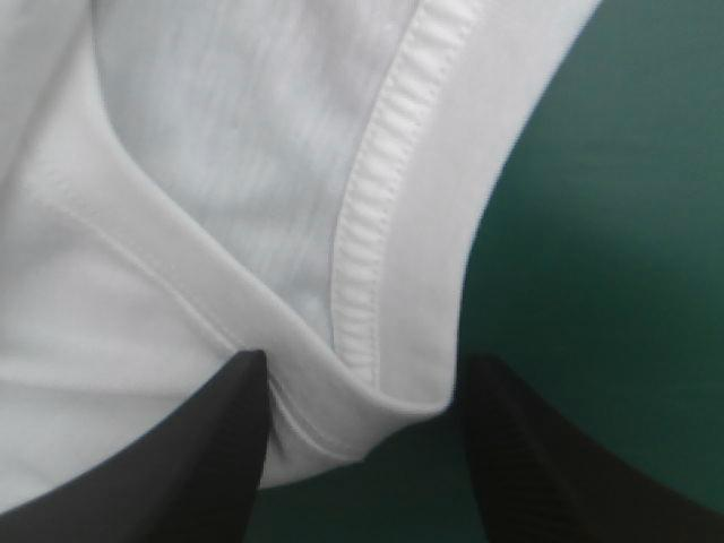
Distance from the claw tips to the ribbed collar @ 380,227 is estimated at 1.5 inches.
